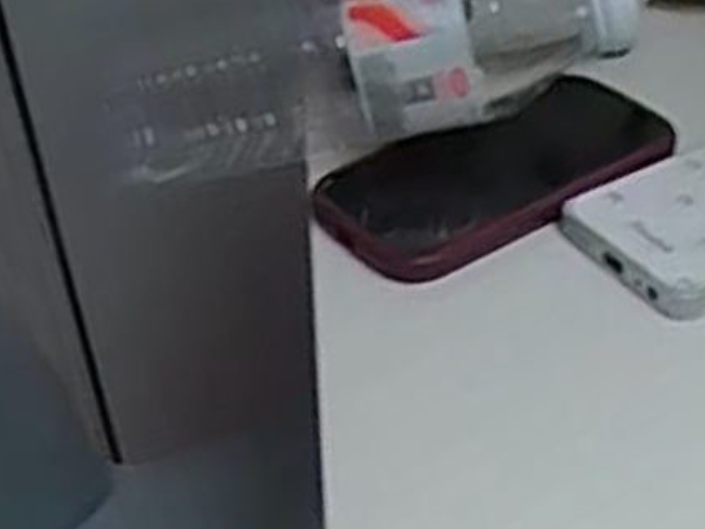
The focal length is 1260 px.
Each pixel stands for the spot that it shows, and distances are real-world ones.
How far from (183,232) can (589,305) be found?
22.7cm

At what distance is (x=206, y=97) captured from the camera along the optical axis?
54.4 centimetres

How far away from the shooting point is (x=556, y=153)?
610 millimetres

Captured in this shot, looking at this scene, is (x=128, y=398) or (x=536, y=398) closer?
(x=536, y=398)

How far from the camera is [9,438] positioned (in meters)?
0.884

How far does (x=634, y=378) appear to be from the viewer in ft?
1.833

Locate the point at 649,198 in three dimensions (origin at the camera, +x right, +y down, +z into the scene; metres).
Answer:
(0.123, -0.028, 0.517)

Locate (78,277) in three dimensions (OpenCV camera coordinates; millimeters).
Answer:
(-156, 8, 731)

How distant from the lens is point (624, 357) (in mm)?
556

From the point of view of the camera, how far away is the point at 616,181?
524 millimetres

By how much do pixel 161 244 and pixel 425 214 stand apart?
0.163 metres

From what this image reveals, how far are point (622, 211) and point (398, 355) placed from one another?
0.109 metres

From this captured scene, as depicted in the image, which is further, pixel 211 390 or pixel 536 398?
pixel 211 390

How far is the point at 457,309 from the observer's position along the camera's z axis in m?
0.512

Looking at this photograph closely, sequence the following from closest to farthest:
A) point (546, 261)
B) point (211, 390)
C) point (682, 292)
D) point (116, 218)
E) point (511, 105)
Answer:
point (682, 292) < point (546, 261) < point (511, 105) < point (116, 218) < point (211, 390)

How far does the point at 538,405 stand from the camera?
0.561 meters

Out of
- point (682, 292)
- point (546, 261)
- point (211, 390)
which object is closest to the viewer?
point (682, 292)

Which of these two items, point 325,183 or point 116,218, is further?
point 116,218

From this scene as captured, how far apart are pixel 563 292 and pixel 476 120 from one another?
0.295 feet

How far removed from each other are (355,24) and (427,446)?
188mm

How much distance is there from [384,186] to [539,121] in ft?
0.275

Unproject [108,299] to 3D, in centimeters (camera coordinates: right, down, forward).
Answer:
(-14.3, 2.0, 75.2)

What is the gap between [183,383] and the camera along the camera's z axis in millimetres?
843
